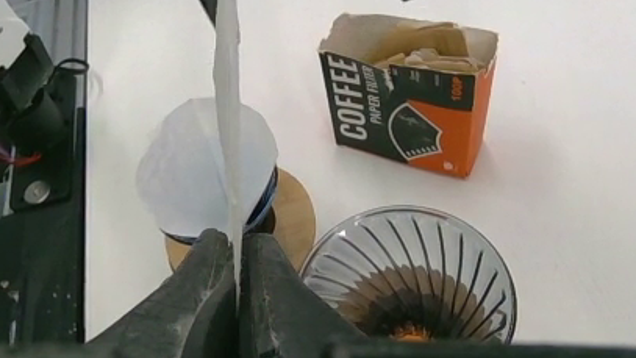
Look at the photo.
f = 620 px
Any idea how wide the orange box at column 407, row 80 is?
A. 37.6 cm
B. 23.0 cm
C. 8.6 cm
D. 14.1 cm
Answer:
D.
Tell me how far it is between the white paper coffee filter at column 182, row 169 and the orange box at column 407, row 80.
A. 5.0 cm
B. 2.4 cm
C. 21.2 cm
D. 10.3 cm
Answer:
C.
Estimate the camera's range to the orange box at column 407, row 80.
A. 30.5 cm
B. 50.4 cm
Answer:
B.
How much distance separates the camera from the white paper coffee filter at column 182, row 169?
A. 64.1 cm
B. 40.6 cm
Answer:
B.
